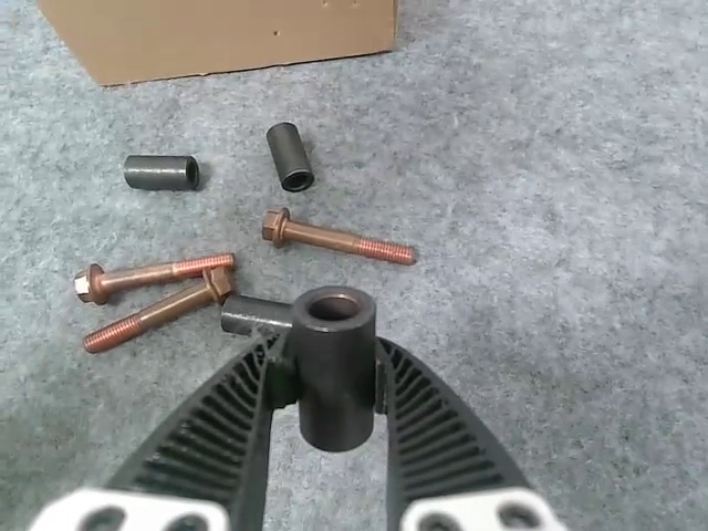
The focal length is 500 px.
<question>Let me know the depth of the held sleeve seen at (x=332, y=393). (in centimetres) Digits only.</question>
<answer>11.9</answer>
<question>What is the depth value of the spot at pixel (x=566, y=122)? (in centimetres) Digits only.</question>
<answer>27.7</answer>
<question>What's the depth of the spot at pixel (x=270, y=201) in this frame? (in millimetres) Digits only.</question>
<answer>267</answer>
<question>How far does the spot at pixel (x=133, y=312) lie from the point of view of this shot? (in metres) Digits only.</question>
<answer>0.247</answer>
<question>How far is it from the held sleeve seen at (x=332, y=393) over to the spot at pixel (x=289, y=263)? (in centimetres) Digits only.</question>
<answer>14.1</answer>
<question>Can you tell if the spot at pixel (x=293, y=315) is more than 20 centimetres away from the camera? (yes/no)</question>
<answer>no</answer>
